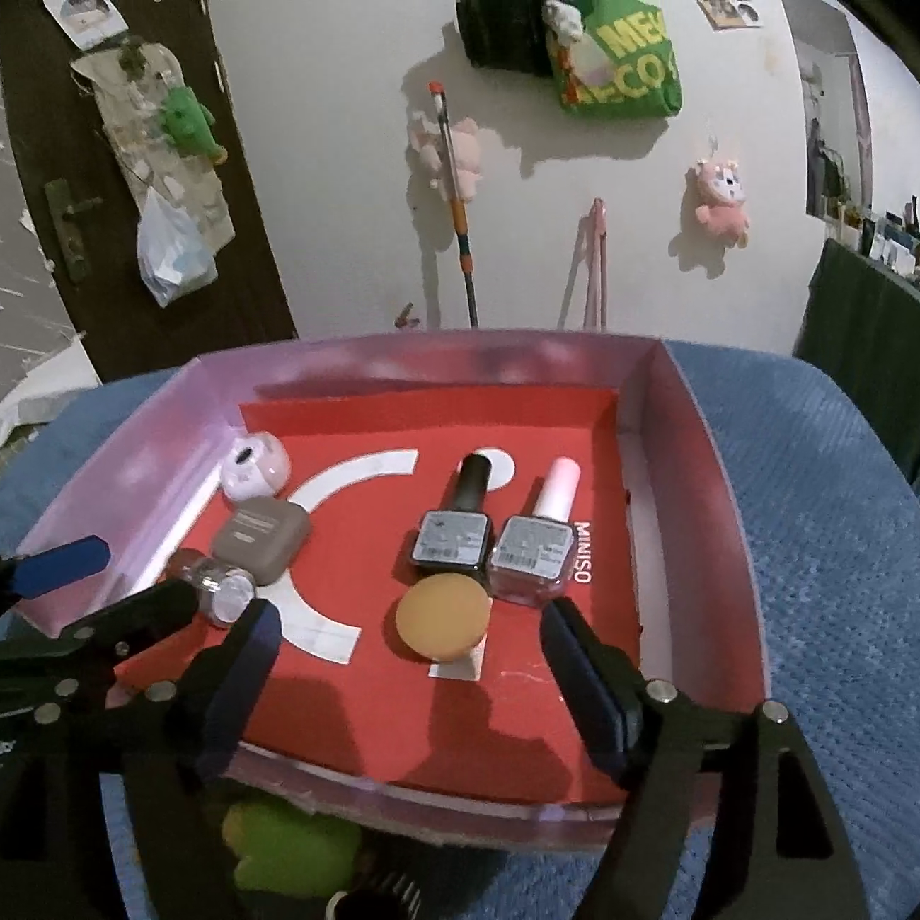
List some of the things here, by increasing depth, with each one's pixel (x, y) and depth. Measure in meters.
- round tan sponge: [442, 617]; 0.164 m
- pink nail polish bottle: [530, 563]; 0.169 m
- black nail polish bottle: [457, 538]; 0.189 m
- pink plastic tray: [146, 485]; 0.259 m
- white plastic bag: [175, 259]; 0.806 m
- pink plush toy: [424, 135]; 0.892 m

